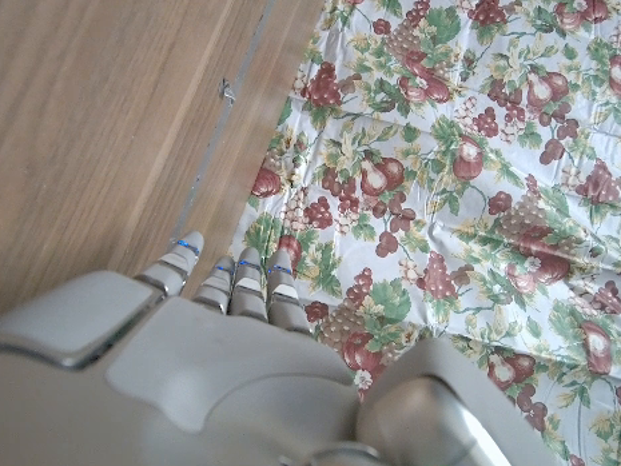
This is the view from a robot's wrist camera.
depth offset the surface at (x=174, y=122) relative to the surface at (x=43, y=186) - 8 cm
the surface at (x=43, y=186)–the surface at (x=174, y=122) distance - 10 cm
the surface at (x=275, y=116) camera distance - 52 cm
